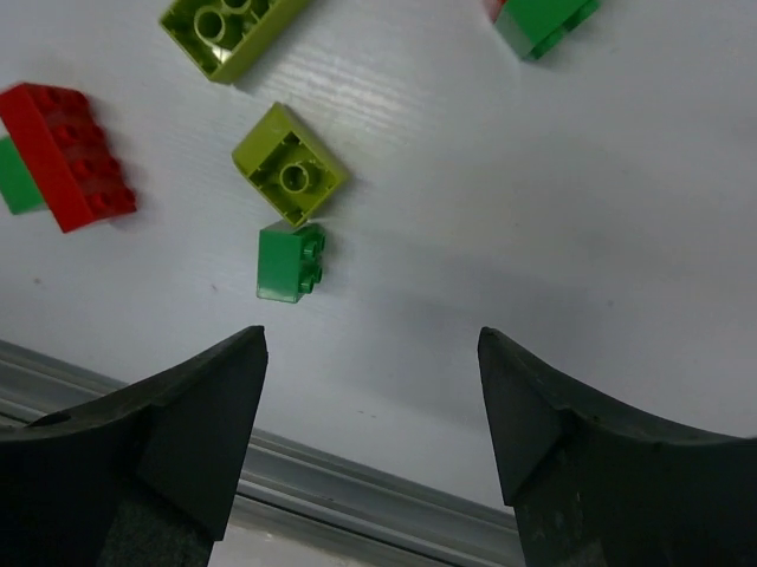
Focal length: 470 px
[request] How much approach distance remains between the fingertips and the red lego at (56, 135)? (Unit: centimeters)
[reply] 9.5 cm
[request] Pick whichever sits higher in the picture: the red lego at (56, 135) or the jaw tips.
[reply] The red lego at (56, 135)
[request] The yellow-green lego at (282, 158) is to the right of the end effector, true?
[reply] Nope
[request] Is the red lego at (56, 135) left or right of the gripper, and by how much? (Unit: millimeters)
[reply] 140 mm to the left
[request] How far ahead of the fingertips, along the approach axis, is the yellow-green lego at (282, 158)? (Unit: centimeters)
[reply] 9.2 cm
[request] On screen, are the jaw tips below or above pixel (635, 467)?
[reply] Above
